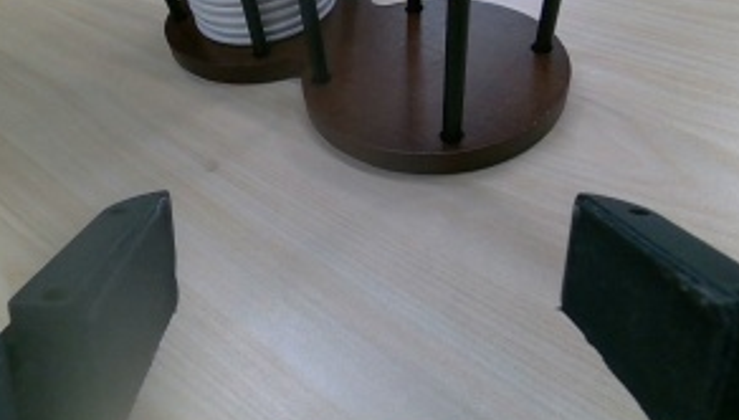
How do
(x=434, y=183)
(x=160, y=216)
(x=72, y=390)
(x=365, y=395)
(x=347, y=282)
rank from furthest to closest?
(x=434, y=183), (x=347, y=282), (x=365, y=395), (x=160, y=216), (x=72, y=390)

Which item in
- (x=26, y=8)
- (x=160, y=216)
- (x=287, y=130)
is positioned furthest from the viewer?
(x=26, y=8)

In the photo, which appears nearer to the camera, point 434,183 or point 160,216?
point 160,216

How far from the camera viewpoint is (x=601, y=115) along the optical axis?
8.48 inches

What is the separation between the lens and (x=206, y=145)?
0.735ft

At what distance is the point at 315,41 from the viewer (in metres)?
0.212

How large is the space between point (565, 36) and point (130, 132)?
19.9 centimetres

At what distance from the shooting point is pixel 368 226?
189mm

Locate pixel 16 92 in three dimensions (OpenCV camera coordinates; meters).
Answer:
(-0.182, -0.061, 0.265)

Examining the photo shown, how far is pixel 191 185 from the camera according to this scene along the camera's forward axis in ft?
0.685

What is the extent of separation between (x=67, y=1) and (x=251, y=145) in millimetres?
210

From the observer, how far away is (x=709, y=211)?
18.2 cm

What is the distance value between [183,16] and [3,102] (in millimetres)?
101

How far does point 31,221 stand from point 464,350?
0.552 feet

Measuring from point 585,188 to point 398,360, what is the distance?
0.089m

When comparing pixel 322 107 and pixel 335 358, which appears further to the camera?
pixel 322 107

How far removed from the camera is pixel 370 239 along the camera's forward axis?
0.185m

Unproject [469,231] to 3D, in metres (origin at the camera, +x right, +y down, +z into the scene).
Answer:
(0.032, 0.007, 0.184)

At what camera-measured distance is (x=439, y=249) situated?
18.0cm

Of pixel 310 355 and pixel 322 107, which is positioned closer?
pixel 310 355

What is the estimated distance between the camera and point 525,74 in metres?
0.217

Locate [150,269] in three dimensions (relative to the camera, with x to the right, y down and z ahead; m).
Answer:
(-0.034, 0.009, 0.082)

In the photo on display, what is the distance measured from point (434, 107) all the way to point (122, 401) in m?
0.162
